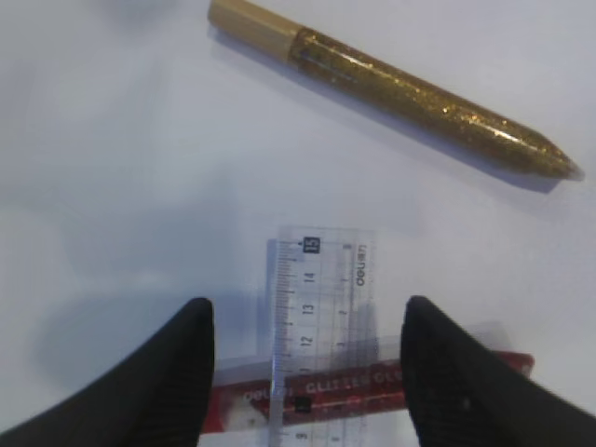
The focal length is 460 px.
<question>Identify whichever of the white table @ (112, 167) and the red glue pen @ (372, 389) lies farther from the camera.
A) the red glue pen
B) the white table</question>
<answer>B</answer>
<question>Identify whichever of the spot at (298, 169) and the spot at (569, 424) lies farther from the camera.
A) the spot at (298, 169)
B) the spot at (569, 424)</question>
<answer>A</answer>
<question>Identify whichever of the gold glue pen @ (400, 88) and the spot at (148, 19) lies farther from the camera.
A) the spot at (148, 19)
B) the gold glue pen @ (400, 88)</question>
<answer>A</answer>
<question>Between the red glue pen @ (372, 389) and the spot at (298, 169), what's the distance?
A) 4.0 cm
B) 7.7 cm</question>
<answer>B</answer>
